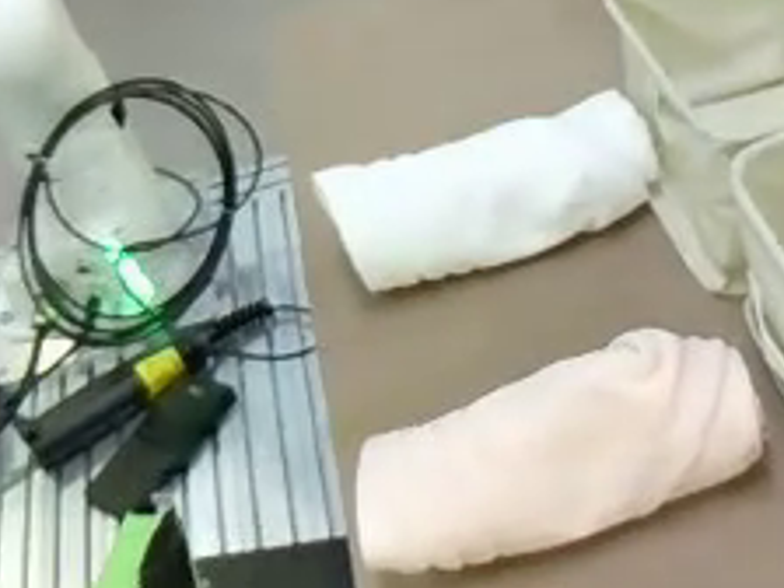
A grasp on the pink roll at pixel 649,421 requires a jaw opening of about 96mm.
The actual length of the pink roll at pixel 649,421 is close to 242mm.
